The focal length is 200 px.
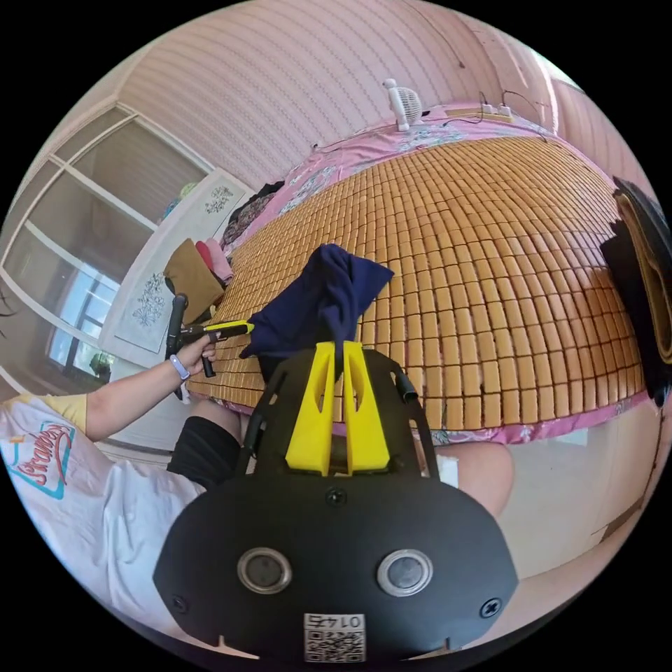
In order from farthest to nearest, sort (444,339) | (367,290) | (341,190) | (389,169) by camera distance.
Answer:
(341,190) > (389,169) > (367,290) > (444,339)

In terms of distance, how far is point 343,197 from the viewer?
52.1 cm

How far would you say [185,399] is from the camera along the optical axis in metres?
0.70

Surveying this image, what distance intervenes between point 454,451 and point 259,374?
38.1cm

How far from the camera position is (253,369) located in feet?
1.38

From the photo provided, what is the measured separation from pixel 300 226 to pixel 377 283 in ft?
1.49

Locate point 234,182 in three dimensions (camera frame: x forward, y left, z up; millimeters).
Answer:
(1322, 971, 1510)

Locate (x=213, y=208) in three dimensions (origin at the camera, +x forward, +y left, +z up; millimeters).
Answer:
(1203, 1028, 1114)

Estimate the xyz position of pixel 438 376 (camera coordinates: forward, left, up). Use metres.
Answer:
(0.219, -0.123, -0.040)

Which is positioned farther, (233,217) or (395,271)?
(233,217)

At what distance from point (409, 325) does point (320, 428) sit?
230 mm

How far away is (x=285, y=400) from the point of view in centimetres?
7.8

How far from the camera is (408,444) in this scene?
0.06m

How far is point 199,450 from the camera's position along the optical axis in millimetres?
335

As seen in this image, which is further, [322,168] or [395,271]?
[322,168]

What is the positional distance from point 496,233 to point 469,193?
14.0cm

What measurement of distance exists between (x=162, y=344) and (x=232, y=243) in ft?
2.58

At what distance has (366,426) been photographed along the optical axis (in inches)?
2.68

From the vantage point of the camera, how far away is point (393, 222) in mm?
359

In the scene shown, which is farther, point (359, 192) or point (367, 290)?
point (359, 192)

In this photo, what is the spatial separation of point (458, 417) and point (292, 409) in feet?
0.67

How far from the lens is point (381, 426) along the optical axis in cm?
6.8

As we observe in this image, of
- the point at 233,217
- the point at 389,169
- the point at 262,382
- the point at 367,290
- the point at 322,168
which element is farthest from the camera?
the point at 233,217
